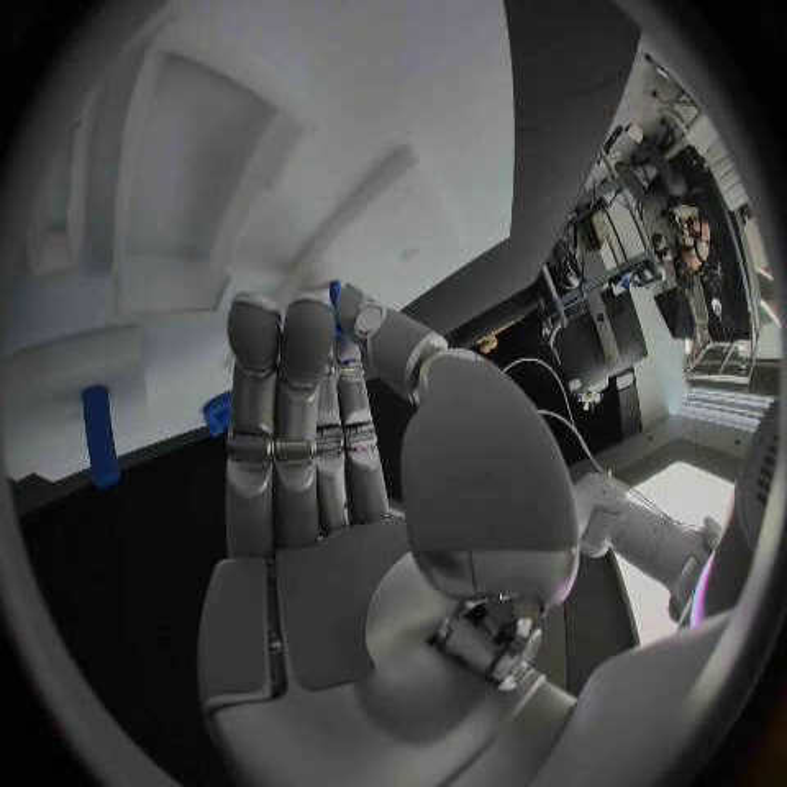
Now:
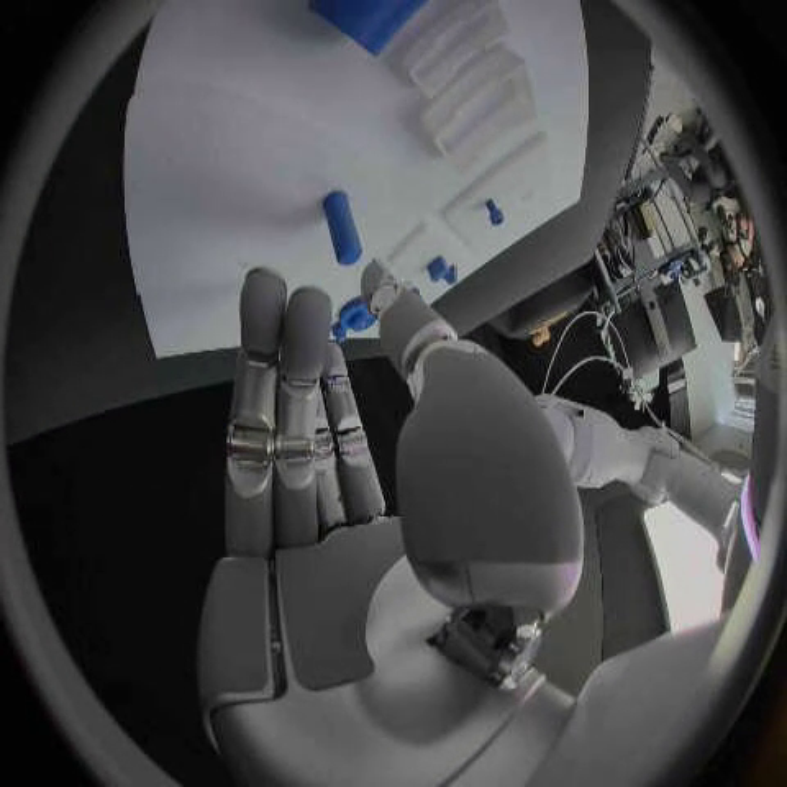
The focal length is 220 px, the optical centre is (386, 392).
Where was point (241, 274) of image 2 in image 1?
[77, 433]
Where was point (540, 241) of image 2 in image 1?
[460, 283]
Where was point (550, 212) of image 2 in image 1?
[465, 255]
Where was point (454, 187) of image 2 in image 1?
[263, 282]
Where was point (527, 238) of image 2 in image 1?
[438, 286]
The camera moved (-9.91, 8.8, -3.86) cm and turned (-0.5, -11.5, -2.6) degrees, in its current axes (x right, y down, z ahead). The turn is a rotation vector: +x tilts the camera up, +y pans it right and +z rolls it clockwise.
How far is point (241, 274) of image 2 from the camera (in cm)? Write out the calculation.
Match in image 1: (77, 433)
Lens distortion: too large to triangulate
Estimated depth ≈ 14.2 cm
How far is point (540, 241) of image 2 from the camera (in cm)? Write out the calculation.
Match in image 1: (460, 283)
Lens distortion: too large to triangulate
Estimated depth ≈ 27.9 cm
